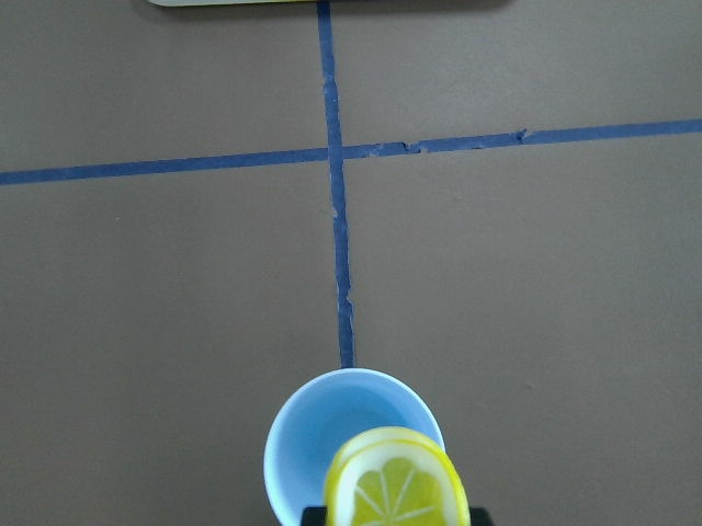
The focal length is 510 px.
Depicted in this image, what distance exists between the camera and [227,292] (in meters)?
0.33

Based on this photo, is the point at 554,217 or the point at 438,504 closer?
the point at 438,504

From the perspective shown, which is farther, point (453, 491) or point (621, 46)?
point (621, 46)

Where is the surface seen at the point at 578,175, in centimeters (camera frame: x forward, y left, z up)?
(34.1, -15.2, 5.8)

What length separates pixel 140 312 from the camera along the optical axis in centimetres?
32.4

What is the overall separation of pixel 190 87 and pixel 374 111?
137 mm

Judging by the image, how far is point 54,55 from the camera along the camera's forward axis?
384 mm

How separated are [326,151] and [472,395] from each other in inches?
7.36

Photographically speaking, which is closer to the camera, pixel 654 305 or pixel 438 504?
pixel 438 504

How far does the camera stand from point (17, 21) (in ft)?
1.30

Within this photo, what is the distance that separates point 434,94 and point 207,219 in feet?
0.60

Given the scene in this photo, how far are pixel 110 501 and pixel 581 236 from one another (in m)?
0.33

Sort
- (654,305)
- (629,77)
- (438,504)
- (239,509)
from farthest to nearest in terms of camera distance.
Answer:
(629,77) > (654,305) > (239,509) > (438,504)

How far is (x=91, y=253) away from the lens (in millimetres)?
337

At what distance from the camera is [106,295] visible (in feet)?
1.08

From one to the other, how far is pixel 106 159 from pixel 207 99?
8.3 cm

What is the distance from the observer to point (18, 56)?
15.17 inches

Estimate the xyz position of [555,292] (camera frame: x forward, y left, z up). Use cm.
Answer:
(31.9, -12.8, -1.9)

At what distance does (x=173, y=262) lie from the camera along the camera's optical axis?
13.12 inches

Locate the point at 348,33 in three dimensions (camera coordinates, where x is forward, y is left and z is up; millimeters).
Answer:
(381, 3, 172)

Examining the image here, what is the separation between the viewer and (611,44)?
1.214ft

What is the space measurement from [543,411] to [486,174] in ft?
0.51

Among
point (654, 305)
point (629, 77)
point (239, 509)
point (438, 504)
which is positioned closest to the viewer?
point (438, 504)
